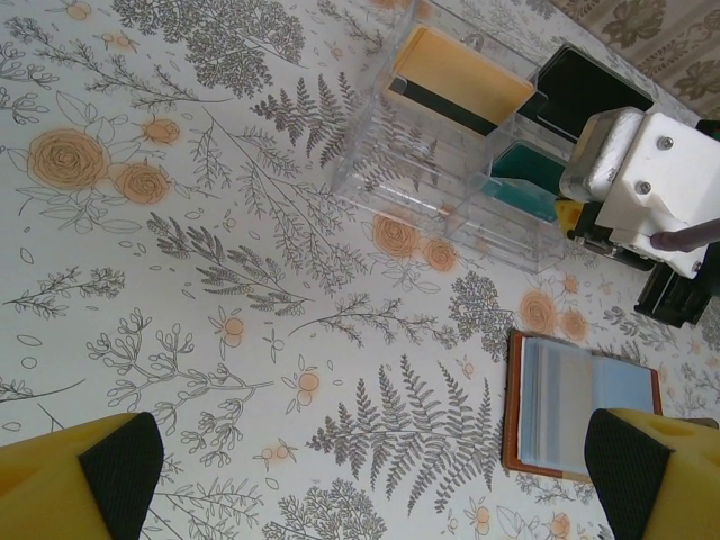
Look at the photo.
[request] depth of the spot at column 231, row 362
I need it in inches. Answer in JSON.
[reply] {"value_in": 10.2}
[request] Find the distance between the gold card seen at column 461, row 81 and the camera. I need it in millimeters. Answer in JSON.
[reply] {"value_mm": 291}
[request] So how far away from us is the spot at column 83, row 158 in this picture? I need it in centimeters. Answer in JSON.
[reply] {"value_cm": 25.6}
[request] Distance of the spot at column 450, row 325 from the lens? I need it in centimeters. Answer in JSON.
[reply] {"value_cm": 33.3}
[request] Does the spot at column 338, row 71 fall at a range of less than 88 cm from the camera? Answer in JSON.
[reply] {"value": true}
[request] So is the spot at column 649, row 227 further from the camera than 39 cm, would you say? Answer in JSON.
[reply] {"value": false}
